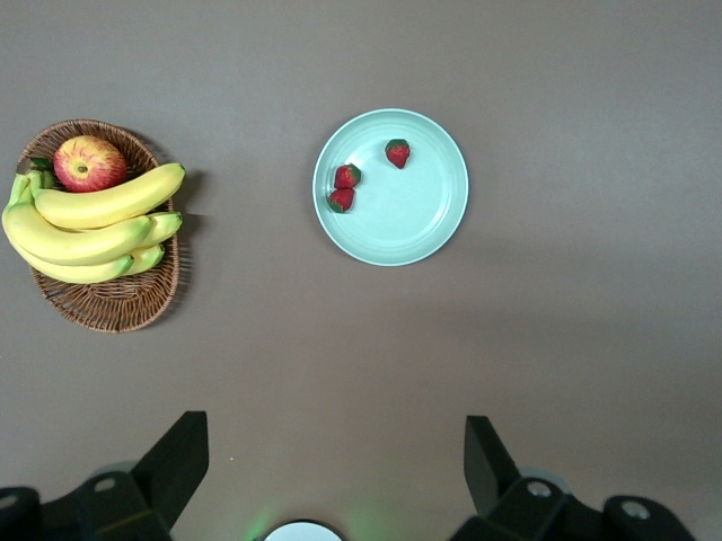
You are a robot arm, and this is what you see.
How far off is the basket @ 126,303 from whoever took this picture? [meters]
It's 0.611 meters away.
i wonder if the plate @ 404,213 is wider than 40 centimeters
No.
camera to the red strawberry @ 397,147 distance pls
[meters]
About 0.540 meters.
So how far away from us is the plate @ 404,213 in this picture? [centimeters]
Approximately 58.2 centimeters.
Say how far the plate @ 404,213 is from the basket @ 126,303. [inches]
Somewhere around 16.0 inches.
